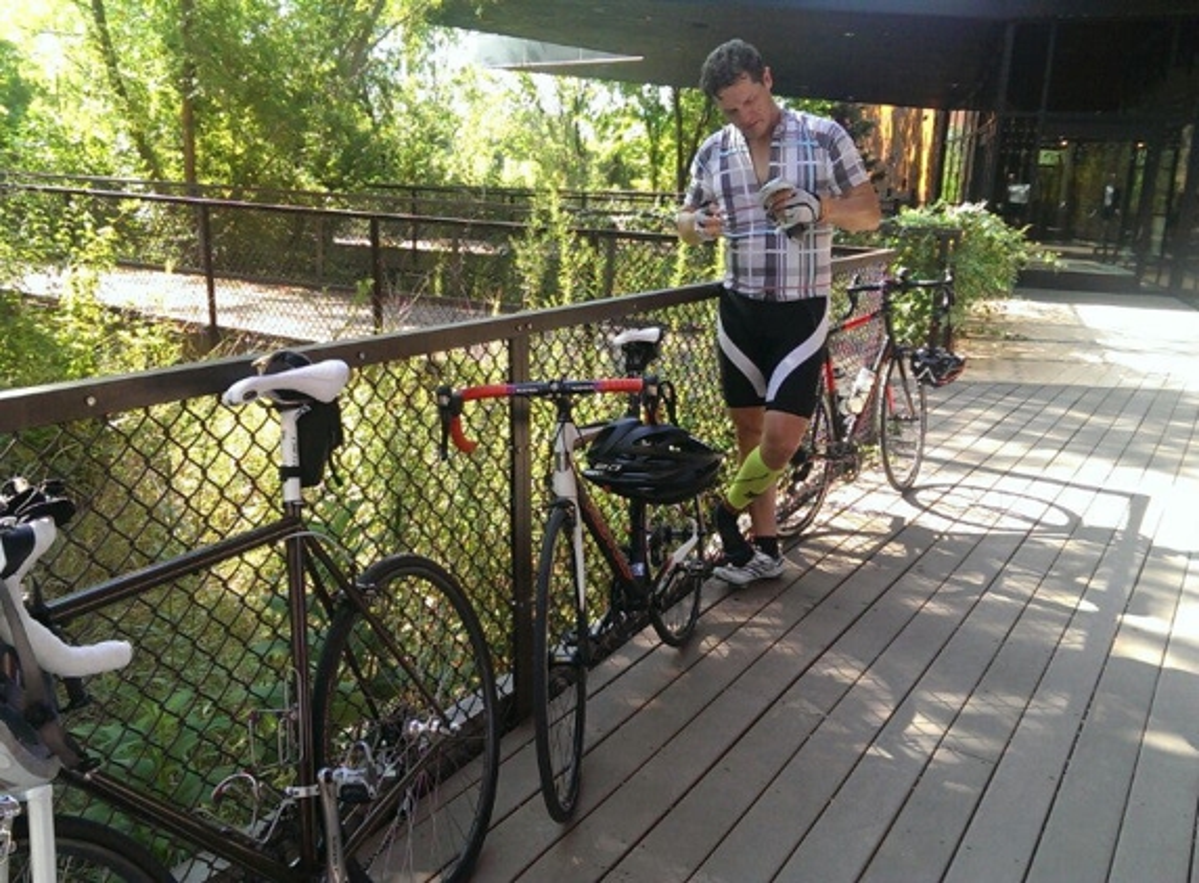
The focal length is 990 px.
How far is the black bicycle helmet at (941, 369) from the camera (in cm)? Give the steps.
Opposite edges: (910, 366), (965, 366)
Physical size ≈ 27.7 cm
Size in the image = 965 - 910 = 55 px
Distance from the camera = focal length · physical size / size in the image = 990 · 27.7 / 55 = 498.6 cm
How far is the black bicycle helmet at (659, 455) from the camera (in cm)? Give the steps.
Opposite edges: (587, 449), (717, 478)
Physical size ≈ 35.3 cm
Size in the image = √((717 - 587)² + (478 - 449)²) = 133 px
Distance from the camera = focal length · physical size / size in the image = 990 · 35.3 / 133 = 262.8 cm
